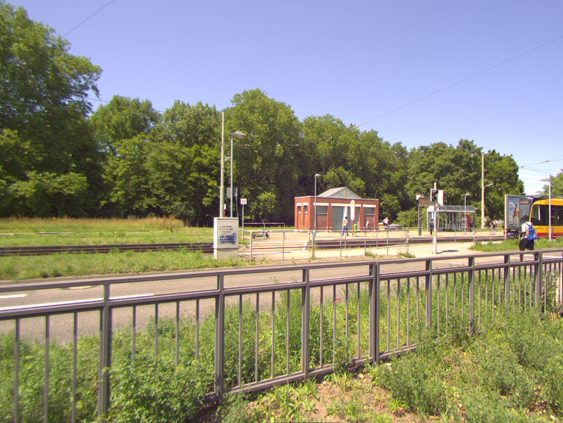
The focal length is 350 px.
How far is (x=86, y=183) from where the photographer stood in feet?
130

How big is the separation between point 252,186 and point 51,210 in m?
25.5

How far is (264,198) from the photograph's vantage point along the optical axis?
5580 cm

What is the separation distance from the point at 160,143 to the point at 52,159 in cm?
2156

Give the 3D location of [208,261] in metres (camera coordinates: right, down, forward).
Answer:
(-2.25, 1.49, 10.95)

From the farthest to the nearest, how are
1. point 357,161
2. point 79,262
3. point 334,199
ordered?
point 357,161, point 334,199, point 79,262

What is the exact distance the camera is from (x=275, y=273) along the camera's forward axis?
33.2ft

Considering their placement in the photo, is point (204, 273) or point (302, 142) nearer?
point (204, 273)

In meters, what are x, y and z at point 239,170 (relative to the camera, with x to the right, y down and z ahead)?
(-6.37, -6.12, 53.95)

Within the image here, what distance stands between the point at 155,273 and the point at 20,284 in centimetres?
292

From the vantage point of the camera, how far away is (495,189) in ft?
212

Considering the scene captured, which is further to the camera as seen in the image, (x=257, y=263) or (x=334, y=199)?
(x=334, y=199)

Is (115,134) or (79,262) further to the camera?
(115,134)

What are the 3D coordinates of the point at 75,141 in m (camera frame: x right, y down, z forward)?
(-23.99, -7.81, 42.36)

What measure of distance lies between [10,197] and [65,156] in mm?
7272

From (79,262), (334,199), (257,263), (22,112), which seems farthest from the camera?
(22,112)

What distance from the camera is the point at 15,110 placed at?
1507 inches

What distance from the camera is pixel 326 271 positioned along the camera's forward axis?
1022cm

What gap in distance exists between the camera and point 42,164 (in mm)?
40350

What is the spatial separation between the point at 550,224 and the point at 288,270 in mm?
26314

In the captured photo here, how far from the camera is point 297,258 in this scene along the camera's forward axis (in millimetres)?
12410

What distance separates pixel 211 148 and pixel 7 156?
2519 centimetres

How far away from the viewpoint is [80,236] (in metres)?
18.8
